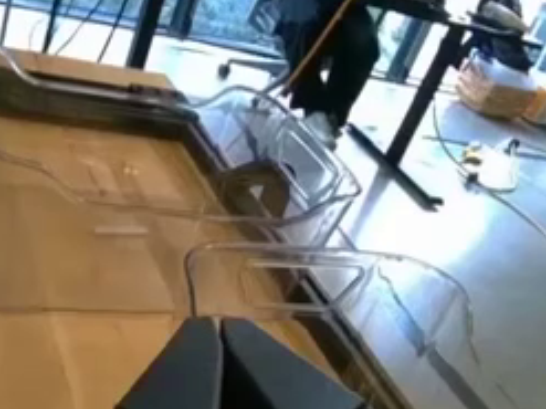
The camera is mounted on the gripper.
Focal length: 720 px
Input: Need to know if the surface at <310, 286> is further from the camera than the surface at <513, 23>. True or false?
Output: false
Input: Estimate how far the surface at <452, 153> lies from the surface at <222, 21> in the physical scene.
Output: 141 cm
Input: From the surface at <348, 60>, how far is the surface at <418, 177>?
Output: 70 cm
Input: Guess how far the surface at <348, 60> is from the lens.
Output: 323 cm
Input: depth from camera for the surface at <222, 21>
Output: 365 cm
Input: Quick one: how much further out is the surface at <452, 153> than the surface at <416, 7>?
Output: 124 cm
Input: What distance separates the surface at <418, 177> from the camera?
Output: 355 cm
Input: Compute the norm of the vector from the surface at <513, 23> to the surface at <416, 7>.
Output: 70 cm
